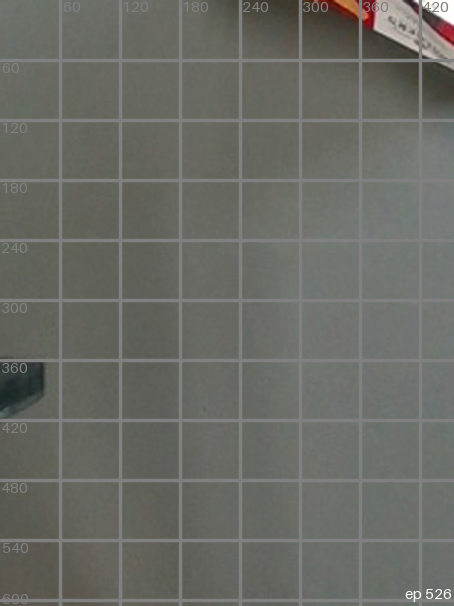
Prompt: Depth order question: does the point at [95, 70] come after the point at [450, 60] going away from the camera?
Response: yes

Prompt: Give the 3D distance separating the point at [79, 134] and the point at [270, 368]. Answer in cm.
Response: ~22.4 centimetres

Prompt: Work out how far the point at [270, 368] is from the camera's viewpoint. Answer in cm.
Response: ~58.7 centimetres

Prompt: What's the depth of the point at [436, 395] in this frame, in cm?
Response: ~56.1 centimetres

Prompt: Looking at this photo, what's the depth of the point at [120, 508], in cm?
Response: ~63.1 centimetres

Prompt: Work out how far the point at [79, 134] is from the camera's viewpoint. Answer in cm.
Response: ~59.5 centimetres

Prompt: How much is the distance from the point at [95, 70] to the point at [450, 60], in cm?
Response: ~26.4 centimetres

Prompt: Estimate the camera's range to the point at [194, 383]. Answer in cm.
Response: ~60.2 centimetres

